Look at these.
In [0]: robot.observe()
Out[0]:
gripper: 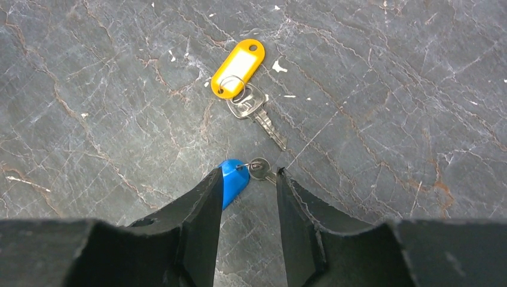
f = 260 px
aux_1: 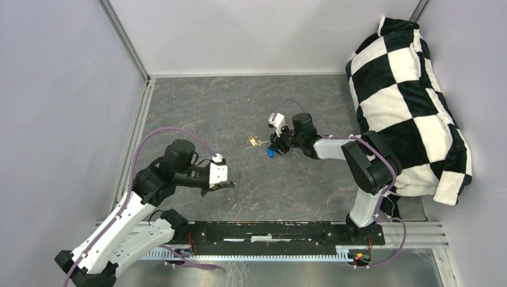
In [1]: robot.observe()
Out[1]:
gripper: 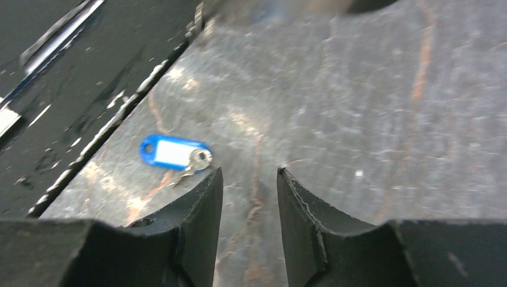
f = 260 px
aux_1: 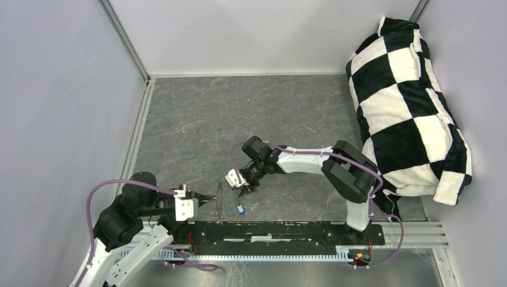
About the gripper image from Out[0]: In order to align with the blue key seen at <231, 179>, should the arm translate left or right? Left
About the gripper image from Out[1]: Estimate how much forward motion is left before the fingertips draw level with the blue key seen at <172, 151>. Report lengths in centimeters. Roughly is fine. 3cm
